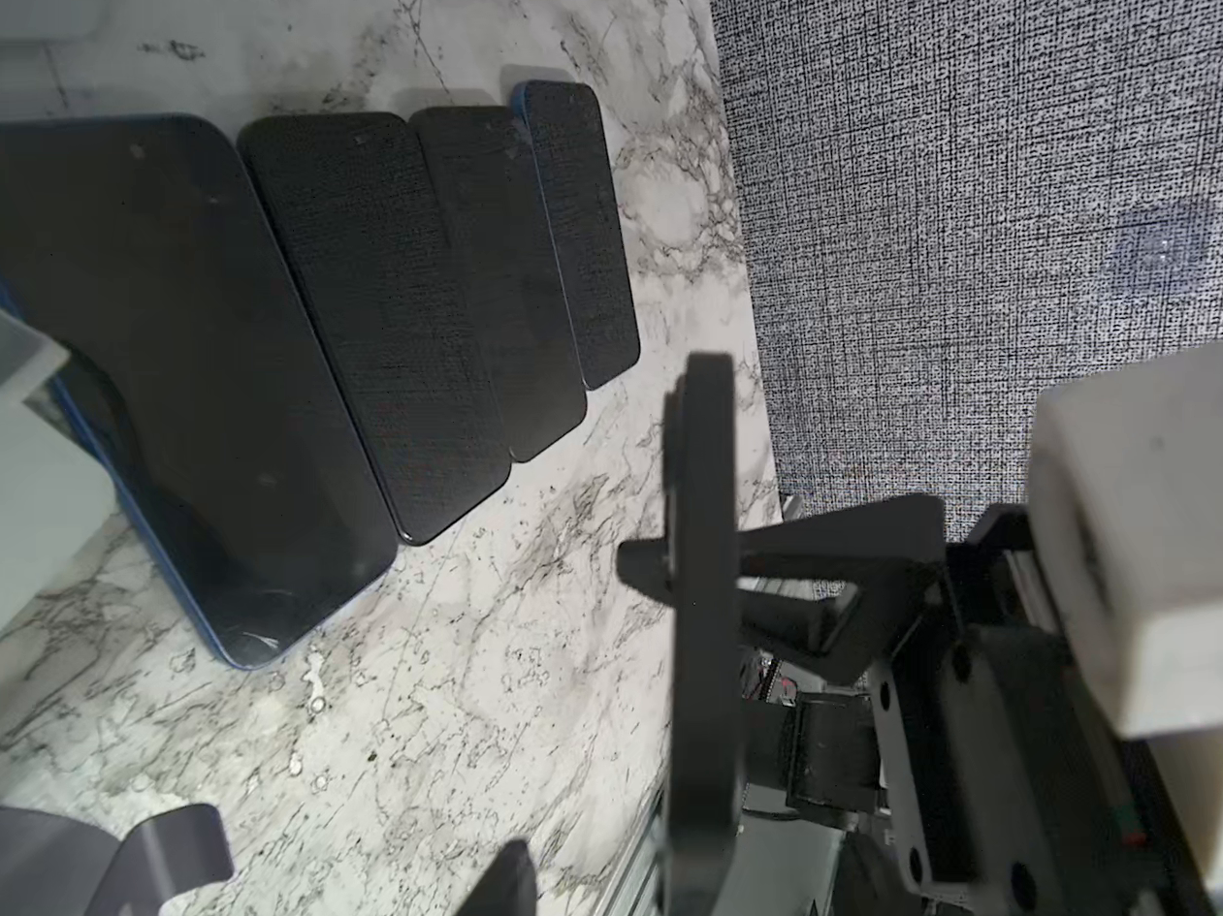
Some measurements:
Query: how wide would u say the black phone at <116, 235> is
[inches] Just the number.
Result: 2.8
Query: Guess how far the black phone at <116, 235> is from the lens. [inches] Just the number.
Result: 6.7
